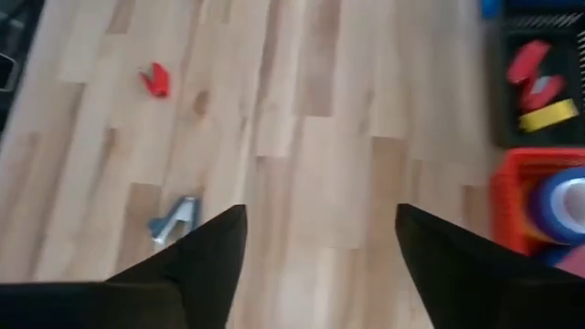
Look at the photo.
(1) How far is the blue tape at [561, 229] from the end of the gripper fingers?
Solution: 23.8 centimetres from the fingertips.
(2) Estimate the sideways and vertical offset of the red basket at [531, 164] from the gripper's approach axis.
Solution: The gripper should go 19.5 centimetres to the right and 3.4 centimetres down.
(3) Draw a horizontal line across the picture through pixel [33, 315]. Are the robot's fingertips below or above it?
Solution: The robot's fingertips appear above pixel [33, 315] in the picture.
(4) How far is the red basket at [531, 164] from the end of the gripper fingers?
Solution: 24.5 centimetres from the fingertips.
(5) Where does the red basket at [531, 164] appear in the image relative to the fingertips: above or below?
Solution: In the image, the red basket at [531, 164] is above the fingertips.
